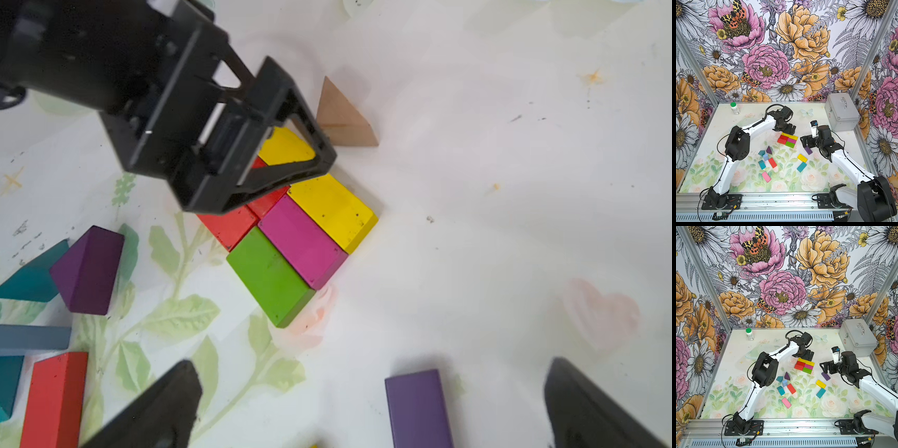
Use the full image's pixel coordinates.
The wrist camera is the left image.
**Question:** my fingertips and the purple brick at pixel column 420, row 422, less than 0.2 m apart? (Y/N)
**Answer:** Y

